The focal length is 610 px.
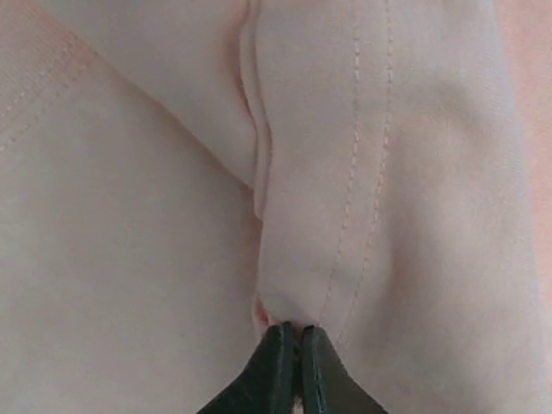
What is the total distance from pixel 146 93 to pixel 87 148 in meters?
0.02

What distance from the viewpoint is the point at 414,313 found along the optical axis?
0.450 ft

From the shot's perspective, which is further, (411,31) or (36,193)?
(36,193)

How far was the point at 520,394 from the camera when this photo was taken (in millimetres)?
137

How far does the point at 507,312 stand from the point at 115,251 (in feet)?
0.32

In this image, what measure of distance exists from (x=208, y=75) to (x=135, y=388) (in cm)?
8.2

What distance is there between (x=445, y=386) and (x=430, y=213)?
1.61 inches

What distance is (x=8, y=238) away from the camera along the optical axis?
0.512 feet

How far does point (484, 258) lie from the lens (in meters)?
0.13

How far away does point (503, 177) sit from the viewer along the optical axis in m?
0.13

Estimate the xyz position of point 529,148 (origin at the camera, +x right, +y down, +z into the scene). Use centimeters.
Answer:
(6.3, -1.5, 15.0)

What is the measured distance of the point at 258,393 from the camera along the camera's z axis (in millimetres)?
97

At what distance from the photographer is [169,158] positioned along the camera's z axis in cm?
15.3

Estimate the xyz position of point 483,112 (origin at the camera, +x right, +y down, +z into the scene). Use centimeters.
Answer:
(4.5, -2.0, 13.3)

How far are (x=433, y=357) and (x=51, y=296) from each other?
97 millimetres

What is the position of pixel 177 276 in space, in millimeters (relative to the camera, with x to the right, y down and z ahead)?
(-25, 18, 156)

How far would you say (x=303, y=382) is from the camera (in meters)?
0.11

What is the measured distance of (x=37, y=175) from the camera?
155mm

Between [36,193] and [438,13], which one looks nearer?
[438,13]
